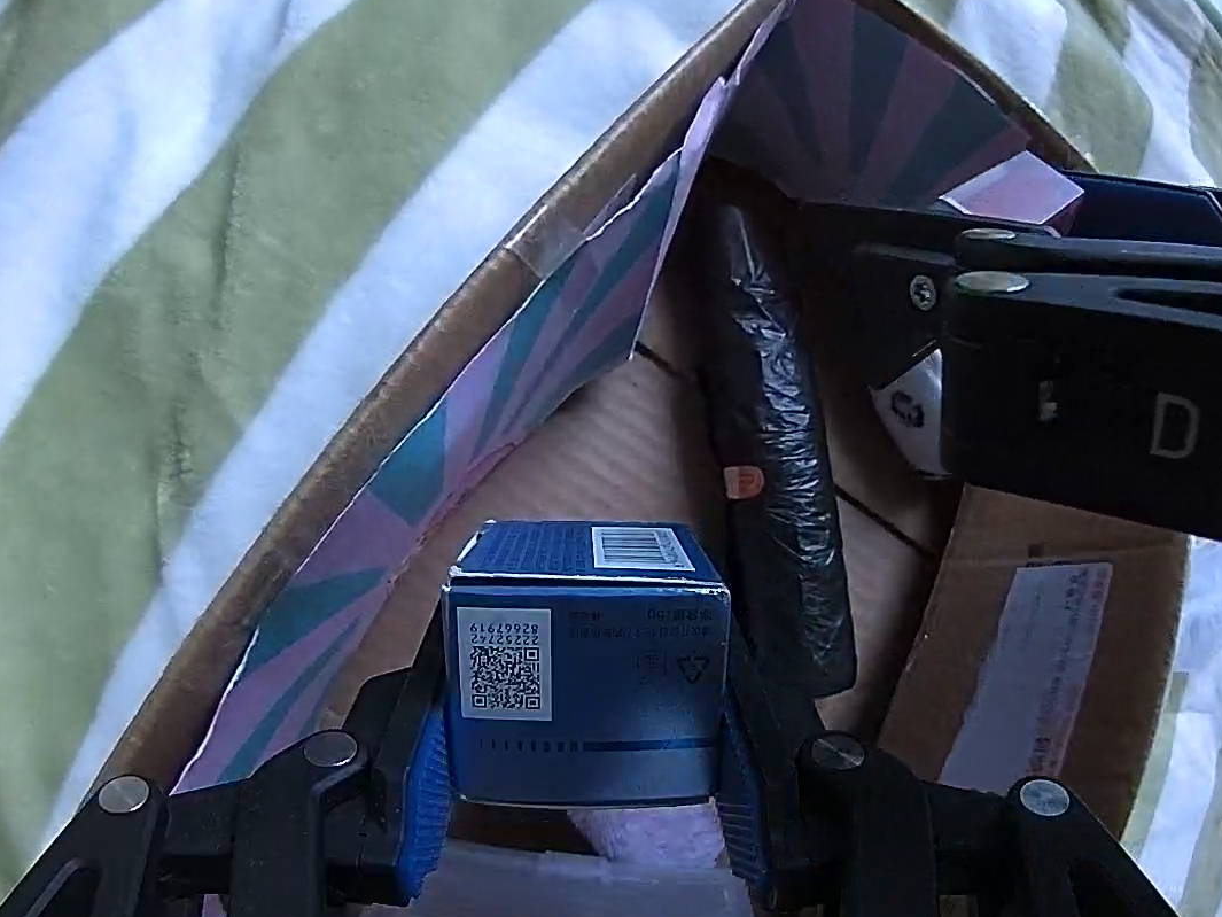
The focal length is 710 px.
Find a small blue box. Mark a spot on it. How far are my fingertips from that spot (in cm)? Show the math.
Where the fingertips would meet: at (586, 628), depth: about 13.1 cm
Small blue box: at (582, 631), depth: about 8.6 cm
Ahead = object depth - fingertip depth = 8.6 - 13.1 = -4.5 cm
Right of the fingertips: about 0.0 cm
Down from the fingertips: about -1.1 cm
Distance = sqrt(ahead^2 + right^2 + down^2) = sqrt((-4.5)^2 + 0.0^2 + (-1.1)^2) = 4.6 cm
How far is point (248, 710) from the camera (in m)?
0.094
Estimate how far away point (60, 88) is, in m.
0.169
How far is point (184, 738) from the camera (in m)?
0.076
